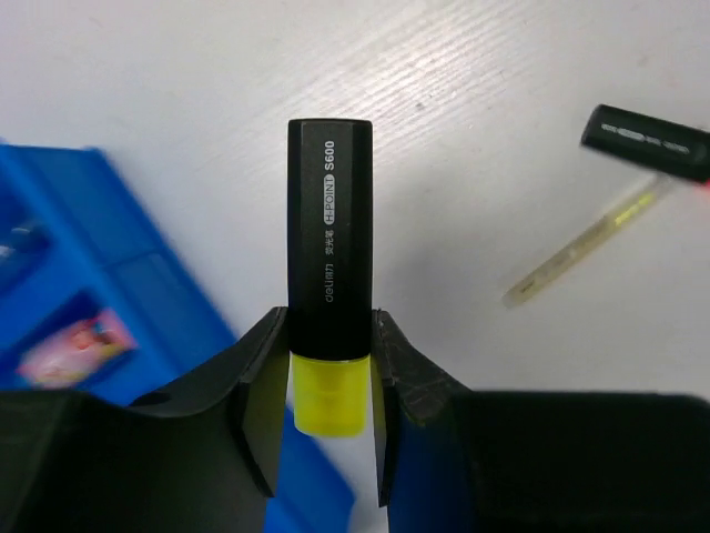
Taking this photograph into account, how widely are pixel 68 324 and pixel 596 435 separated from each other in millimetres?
354

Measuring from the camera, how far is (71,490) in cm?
3.4

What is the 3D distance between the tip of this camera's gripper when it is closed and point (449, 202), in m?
0.165

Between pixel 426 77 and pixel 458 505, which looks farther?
pixel 426 77

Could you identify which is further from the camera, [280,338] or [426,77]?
[426,77]

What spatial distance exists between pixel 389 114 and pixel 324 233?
0.585 feet

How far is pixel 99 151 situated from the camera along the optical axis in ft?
1.024

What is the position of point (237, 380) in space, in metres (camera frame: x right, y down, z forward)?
(-0.021, 0.021, 0.085)

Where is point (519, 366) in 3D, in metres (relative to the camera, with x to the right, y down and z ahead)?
(0.121, 0.067, 0.302)

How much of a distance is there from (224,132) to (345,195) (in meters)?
0.205

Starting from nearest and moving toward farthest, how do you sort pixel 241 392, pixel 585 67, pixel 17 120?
pixel 241 392
pixel 585 67
pixel 17 120

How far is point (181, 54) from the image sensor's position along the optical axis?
289mm

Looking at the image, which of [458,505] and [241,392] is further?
[241,392]

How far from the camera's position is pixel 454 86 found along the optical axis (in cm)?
26.8

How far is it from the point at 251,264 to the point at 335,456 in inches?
6.48

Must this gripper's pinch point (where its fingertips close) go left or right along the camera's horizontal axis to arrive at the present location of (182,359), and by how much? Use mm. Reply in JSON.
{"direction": "left", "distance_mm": 94}

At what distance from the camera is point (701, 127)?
9.93 inches

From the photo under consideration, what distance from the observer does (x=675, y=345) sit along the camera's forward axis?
283mm

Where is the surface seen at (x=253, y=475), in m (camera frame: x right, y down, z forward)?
(-0.018, 0.039, 0.082)

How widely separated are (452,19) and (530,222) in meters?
0.134

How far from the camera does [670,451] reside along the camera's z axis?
0.031 metres

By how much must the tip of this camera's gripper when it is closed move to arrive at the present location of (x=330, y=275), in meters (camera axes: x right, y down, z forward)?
(0.000, -0.015, -0.020)

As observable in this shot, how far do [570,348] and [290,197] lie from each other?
24.7 centimetres

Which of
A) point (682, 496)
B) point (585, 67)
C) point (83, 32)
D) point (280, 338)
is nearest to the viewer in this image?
point (682, 496)

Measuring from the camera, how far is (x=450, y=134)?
27.5cm

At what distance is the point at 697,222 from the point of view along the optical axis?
264mm

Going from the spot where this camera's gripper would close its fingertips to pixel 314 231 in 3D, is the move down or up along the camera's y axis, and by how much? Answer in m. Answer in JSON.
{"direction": "up", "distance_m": 0.028}
